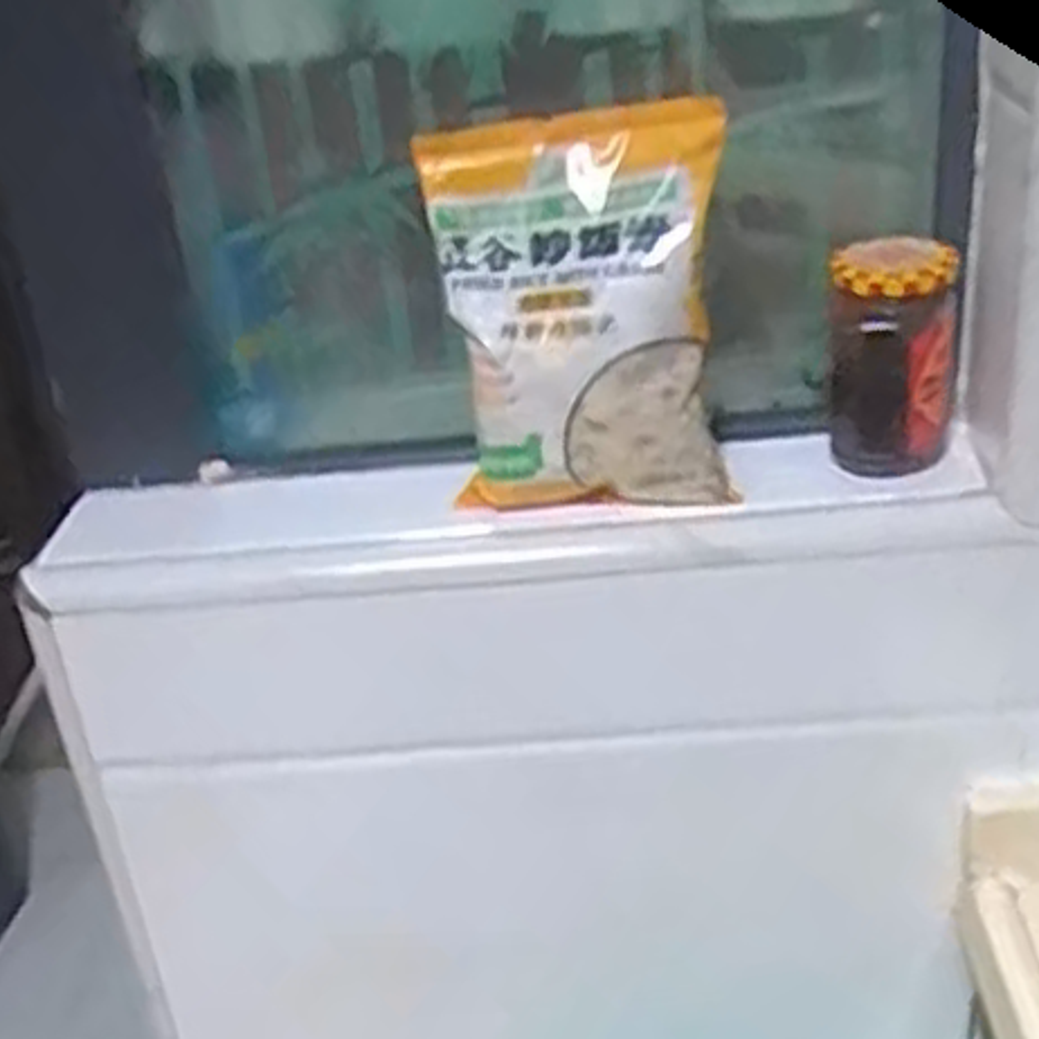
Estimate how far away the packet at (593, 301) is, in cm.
72.1
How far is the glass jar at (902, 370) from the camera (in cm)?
73.7
